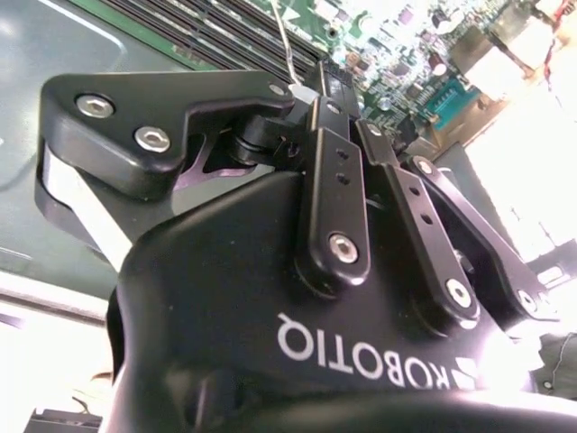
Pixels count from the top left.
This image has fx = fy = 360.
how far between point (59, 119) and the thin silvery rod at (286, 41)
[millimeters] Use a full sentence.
The real-world distance between point (59, 119) and the thin silvery rod at (286, 41) is approximately 143mm.
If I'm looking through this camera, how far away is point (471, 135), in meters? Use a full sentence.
From the lens, point (471, 135) is about 0.187m away.
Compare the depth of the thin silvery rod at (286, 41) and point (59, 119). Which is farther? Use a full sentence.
For the thin silvery rod at (286, 41) versus point (59, 119), the deeper object is the thin silvery rod at (286, 41).
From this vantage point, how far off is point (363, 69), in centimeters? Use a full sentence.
The camera sees point (363, 69) at a depth of 19.7cm.
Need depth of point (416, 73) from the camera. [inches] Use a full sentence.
Along the camera's viewing axis, point (416, 73) is 7.8in out.
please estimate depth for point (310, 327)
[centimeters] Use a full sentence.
The camera sees point (310, 327) at a depth of 5.8cm.
